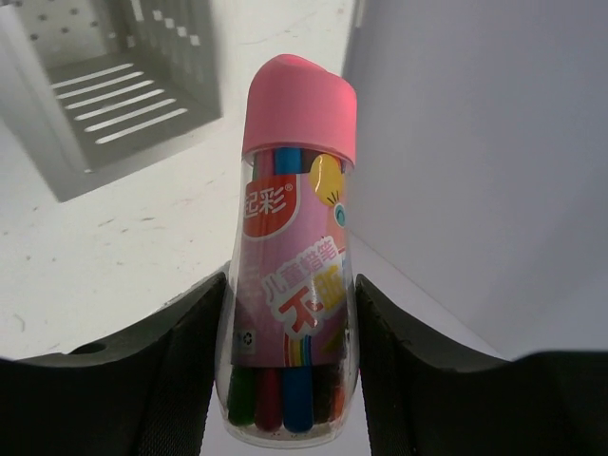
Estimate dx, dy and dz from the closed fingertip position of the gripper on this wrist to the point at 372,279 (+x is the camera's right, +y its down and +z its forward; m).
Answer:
(0.123, 0.062, 0.485)

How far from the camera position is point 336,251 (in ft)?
0.40

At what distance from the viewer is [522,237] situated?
0.44 metres

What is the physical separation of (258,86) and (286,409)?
107 mm

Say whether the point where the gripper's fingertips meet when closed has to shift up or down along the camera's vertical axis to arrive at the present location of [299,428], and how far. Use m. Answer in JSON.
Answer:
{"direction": "down", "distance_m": 0.037}

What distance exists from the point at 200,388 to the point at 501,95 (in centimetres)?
40.6

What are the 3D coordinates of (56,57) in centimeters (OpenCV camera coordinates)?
(-14.1, -10.0, 20.9)

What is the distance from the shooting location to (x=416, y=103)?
456 mm

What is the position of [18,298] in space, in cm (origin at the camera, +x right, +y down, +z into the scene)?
(-26.5, 6.0, 34.1)

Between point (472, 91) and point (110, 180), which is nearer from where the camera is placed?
point (110, 180)

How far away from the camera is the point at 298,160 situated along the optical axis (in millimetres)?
123

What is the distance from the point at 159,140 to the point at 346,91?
99 millimetres

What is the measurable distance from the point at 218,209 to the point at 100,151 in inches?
11.78

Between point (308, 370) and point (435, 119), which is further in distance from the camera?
point (435, 119)

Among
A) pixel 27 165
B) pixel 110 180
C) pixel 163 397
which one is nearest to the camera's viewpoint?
pixel 163 397

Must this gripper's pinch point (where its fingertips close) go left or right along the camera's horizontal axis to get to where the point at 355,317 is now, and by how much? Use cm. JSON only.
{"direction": "right", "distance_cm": 2.1}

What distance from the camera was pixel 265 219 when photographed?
119 mm

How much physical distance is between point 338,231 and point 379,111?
1.388ft

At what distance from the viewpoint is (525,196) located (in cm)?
41.2

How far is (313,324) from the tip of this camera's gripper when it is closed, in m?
0.04

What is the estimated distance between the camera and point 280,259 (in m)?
0.11

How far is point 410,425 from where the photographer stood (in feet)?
0.20

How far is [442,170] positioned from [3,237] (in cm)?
46.5

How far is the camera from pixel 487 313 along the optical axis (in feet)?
1.77

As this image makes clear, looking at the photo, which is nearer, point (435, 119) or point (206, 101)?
point (206, 101)

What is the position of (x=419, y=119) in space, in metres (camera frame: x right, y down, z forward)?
(0.144, -0.143, 0.464)

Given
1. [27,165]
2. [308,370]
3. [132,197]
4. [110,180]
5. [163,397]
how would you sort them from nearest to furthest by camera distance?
[163,397], [308,370], [110,180], [27,165], [132,197]
